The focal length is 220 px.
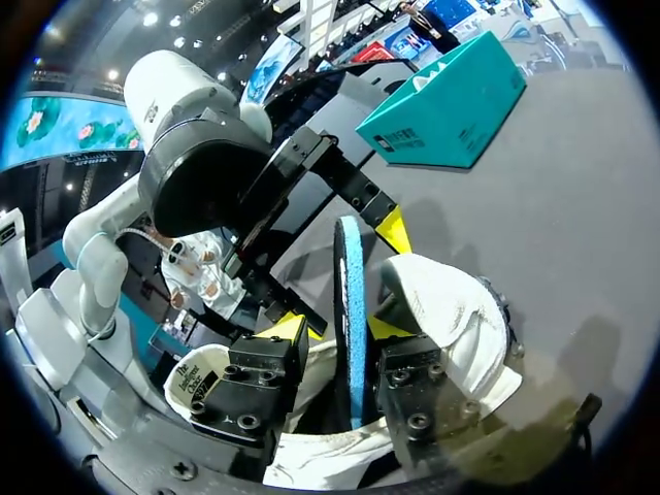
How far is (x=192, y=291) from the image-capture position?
127.3 centimetres

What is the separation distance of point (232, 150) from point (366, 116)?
8.874ft

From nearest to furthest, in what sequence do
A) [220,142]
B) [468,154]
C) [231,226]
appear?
[220,142] < [231,226] < [468,154]

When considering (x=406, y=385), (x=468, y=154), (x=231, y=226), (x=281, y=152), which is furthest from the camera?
(x=468, y=154)

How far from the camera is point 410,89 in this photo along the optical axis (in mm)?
535

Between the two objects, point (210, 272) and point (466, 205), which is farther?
point (210, 272)

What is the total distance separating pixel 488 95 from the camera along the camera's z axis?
239 millimetres

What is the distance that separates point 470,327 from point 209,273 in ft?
5.007

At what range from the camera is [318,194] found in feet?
8.513

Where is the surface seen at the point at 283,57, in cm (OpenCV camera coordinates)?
(-136.8, -478.3, 422.1)

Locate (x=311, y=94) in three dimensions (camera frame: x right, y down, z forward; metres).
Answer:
(-0.281, -1.769, 2.278)

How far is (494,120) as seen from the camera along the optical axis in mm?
255

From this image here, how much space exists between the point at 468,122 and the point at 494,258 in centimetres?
21.8

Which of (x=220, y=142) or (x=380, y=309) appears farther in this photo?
(x=380, y=309)

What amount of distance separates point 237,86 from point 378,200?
6353 mm

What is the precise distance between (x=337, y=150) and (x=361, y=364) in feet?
0.385

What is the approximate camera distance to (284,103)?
225.3 centimetres

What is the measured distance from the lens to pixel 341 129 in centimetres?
236.2

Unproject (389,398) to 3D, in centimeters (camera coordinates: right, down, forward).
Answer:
(1.7, 5.1, 5.4)

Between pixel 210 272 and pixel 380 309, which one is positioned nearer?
pixel 380 309

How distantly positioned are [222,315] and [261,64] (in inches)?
235.31

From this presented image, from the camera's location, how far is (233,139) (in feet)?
0.324

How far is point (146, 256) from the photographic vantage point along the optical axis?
3184 millimetres
